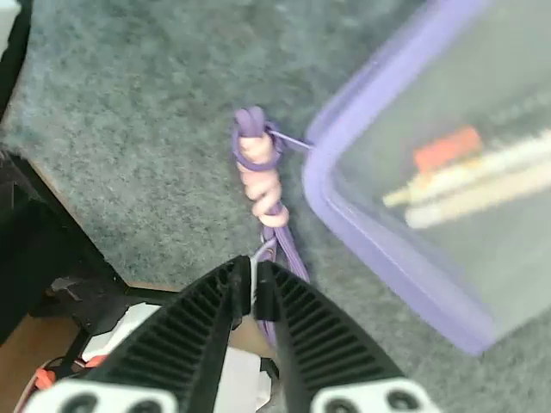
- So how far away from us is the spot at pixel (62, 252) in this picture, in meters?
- ~0.19m.
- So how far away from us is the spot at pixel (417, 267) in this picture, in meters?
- ~0.20m.
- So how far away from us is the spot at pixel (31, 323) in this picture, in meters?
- ~0.22m.
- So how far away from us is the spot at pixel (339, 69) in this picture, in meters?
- ~0.15m.
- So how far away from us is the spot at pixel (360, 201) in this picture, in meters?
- ~0.18m.
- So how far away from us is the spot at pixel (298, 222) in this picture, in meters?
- ~0.19m.
